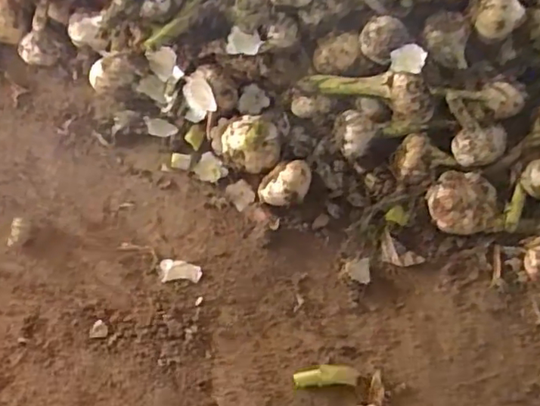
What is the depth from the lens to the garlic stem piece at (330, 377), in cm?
45.6
